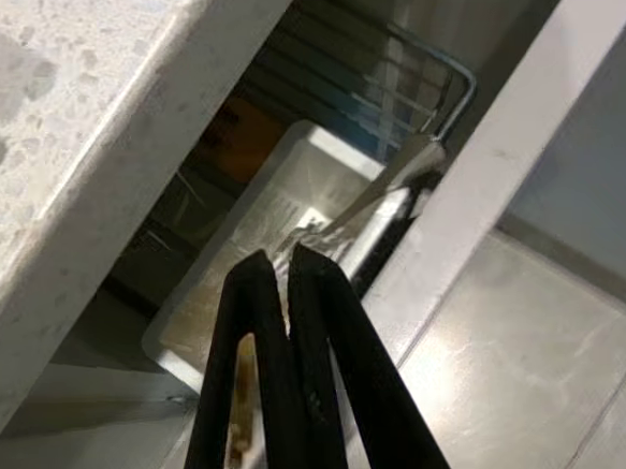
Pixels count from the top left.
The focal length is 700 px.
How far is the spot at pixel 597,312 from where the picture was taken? 0.934 meters
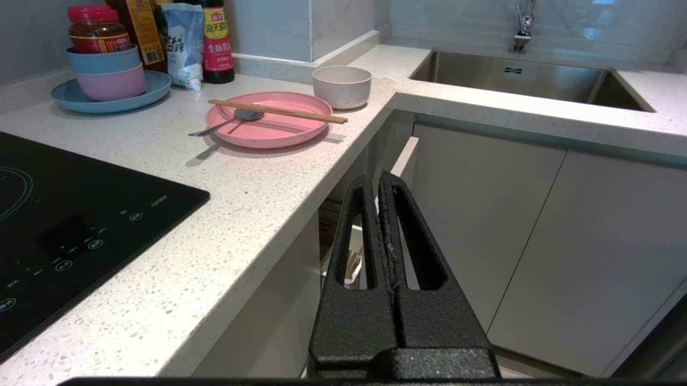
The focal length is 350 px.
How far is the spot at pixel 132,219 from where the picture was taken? 0.374 meters
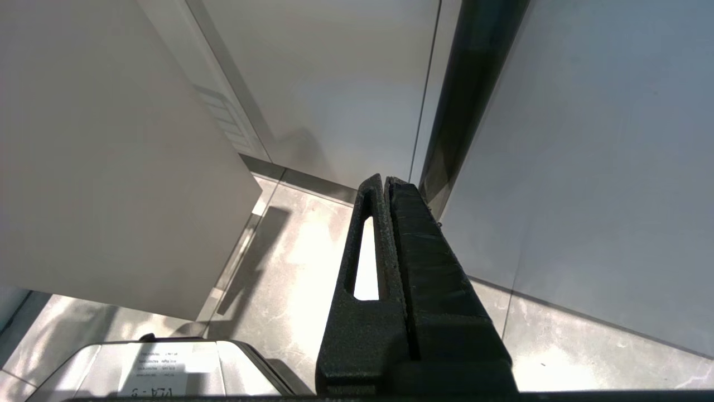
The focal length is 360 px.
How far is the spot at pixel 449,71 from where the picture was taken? 0.403 meters
